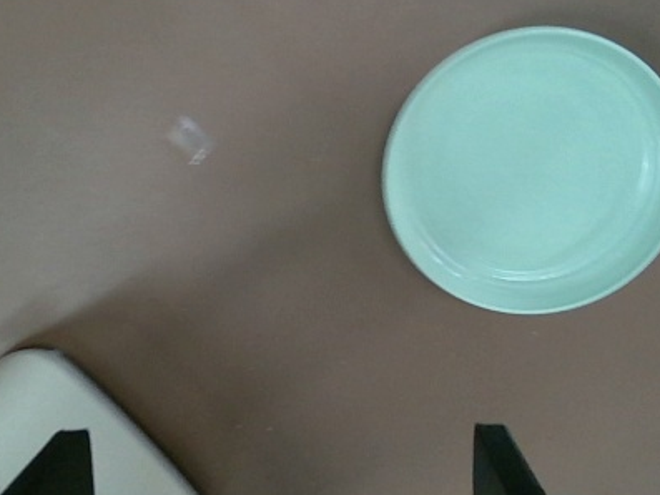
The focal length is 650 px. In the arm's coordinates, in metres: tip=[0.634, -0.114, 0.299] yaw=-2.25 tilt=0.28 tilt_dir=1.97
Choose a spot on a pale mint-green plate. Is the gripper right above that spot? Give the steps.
Pale mint-green plate: pixel (539, 170)
Where the gripper would land: (372, 139)
Error right in the image ≈ 0.118 m
Error up in the image ≈ -0.018 m
Image right, in the arm's axes = (cos(yaw), sin(yaw)) = (cos(-2.25), sin(-2.25)) = (-0.628, -0.778)
Image up, in the arm's axes = (-sin(yaw), cos(yaw)) = (0.778, -0.628)
Move = error right * image right + error up * image up = 0.118 * (-0.628, -0.778) + (-0.018) * (0.778, -0.628) = (-0.088, -0.081) m
Goal = tip + move = (0.634, -0.114) + (-0.088, -0.081) = (0.546, -0.195) m
Distance to move = sqrt((-0.088)^2 + (-0.081)^2) = 0.120 m
Lined up (within 0.02 m)? 0.120 >= 0.02, so no
